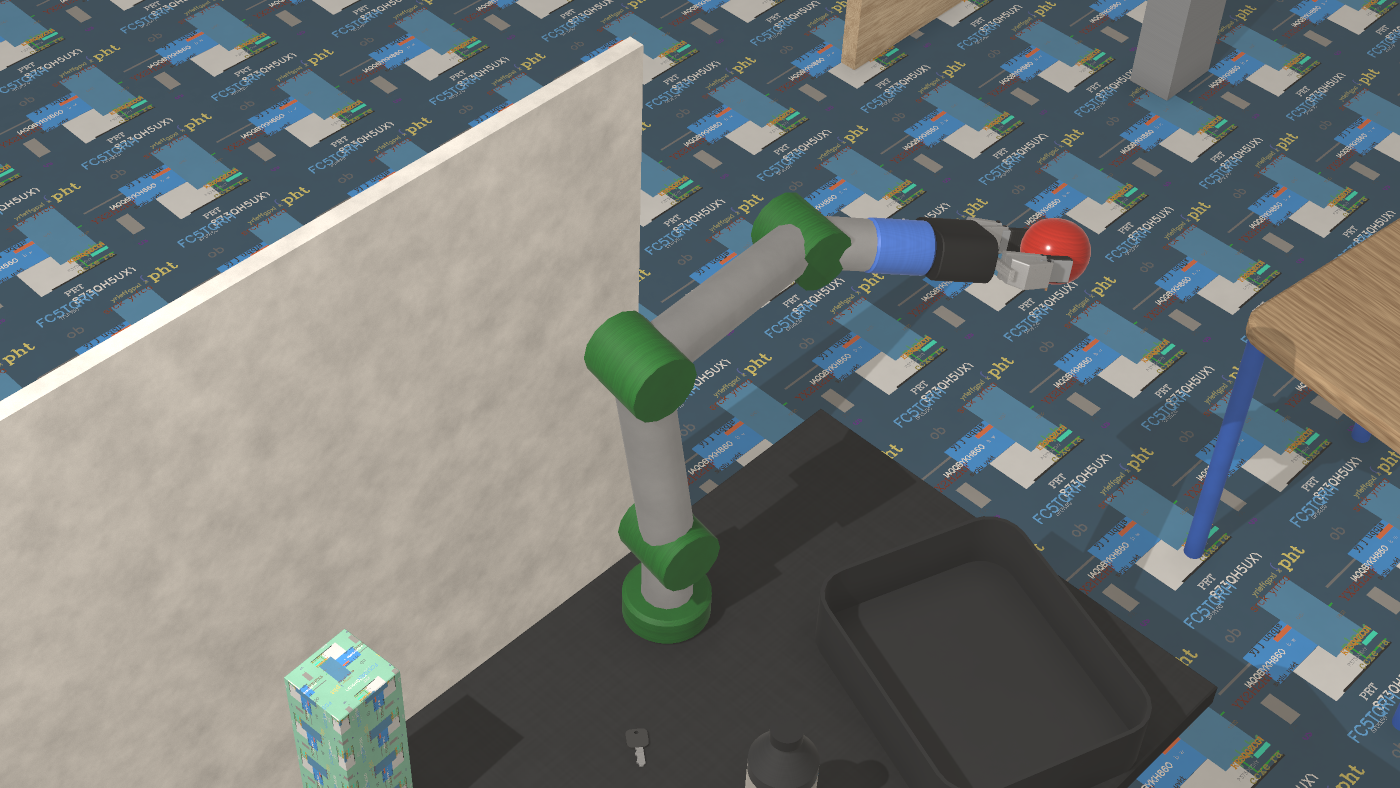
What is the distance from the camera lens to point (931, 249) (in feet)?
6.95

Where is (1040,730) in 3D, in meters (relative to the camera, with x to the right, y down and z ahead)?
(0.326, 0.322, 2.057)

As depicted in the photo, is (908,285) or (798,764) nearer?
(798,764)

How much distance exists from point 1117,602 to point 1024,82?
119.3cm

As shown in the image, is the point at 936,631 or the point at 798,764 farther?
the point at 936,631

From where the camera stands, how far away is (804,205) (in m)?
2.09

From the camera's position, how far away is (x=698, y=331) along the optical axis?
1897 mm

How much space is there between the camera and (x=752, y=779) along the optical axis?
1.90 meters

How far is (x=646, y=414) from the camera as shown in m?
1.85

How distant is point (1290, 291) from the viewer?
283.2 cm

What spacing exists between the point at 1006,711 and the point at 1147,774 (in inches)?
33.57

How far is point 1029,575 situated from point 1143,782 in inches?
31.50

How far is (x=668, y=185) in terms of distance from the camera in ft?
11.96

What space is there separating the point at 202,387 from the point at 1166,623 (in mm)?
1539

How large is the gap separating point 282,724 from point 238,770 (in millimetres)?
70

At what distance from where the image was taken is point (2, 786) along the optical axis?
6.983 ft

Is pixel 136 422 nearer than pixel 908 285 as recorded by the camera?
Yes

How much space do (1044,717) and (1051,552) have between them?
105.7 centimetres

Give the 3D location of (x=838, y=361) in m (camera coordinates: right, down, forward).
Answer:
(0.217, -0.051, 3.364)

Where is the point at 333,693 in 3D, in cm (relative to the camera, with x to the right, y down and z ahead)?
(-30.8, 25.1, 180.2)

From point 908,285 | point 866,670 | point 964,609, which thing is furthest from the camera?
point 908,285

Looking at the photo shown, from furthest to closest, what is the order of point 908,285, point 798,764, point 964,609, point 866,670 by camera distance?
point 908,285
point 964,609
point 866,670
point 798,764

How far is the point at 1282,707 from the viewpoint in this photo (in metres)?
2.93
